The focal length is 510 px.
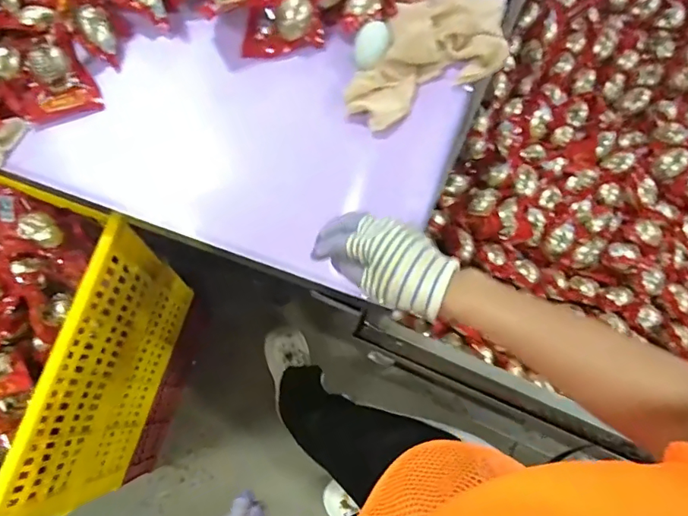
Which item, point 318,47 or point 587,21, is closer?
point 318,47

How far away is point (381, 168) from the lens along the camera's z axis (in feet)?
2.469

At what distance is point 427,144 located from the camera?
0.720 meters

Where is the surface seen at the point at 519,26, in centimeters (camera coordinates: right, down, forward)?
(28.9, -38.1, 92.8)

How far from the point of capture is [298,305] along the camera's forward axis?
4.687 feet

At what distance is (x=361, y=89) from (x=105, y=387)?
2.001 ft

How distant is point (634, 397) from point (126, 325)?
2.365ft

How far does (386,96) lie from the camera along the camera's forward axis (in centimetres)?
68.3

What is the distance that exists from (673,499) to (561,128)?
2.545 feet

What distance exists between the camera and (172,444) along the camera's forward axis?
1.276 meters

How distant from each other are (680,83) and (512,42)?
0.978 ft

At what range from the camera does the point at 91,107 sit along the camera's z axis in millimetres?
672

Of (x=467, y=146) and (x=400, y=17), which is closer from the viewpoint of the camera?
(x=400, y=17)

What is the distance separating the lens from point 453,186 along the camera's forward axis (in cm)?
83.7

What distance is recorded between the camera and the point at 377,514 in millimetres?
464

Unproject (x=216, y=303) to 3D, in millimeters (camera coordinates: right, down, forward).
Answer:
(-347, 126, 1339)

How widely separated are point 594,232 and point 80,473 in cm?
93.3

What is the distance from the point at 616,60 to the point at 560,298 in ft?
1.483

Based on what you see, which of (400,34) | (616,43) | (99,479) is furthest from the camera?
(616,43)

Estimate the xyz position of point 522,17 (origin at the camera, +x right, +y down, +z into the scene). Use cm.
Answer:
(29.6, -40.1, 93.6)

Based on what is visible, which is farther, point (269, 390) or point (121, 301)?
point (269, 390)

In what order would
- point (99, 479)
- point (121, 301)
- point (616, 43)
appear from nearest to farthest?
point (121, 301) < point (99, 479) < point (616, 43)

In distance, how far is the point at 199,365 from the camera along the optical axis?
1.290m
